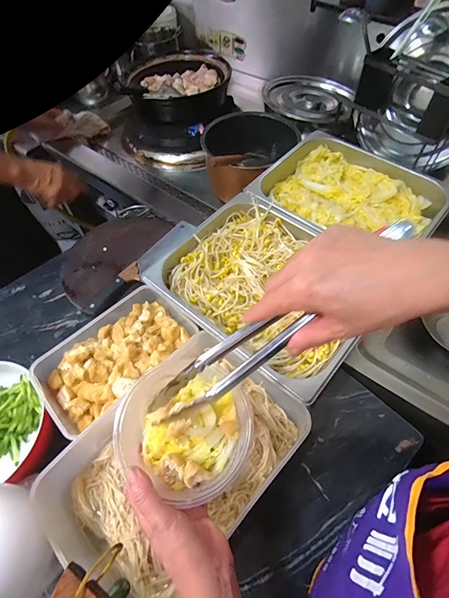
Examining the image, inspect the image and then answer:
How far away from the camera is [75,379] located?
52.9cm

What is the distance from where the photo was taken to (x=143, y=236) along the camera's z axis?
725mm

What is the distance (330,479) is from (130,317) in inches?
15.93

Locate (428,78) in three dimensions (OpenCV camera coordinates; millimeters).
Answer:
(398, -430, 646)

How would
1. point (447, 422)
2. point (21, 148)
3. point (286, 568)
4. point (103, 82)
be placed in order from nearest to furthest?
1. point (286, 568)
2. point (447, 422)
3. point (21, 148)
4. point (103, 82)

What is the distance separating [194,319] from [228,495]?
24.1 centimetres

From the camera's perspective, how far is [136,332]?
55.9 centimetres

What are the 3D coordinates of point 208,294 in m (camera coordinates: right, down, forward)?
(-0.026, -0.008, 0.535)

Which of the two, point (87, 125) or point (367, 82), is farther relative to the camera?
point (87, 125)

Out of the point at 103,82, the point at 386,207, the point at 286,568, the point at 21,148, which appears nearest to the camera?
the point at 286,568

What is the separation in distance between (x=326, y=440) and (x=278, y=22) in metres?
1.376

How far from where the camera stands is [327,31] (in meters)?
1.095

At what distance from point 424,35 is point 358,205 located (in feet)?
1.306

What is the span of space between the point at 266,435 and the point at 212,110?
3.217ft

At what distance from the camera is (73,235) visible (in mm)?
1917

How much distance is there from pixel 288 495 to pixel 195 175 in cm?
85.6

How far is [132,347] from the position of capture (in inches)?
21.56

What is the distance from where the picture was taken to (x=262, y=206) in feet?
2.013

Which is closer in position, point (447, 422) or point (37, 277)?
point (447, 422)

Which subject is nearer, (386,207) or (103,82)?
(386,207)

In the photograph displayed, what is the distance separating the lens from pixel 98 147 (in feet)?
3.555

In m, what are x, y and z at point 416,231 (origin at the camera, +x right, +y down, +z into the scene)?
(0.343, -0.121, 0.592)

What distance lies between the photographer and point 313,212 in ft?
2.090
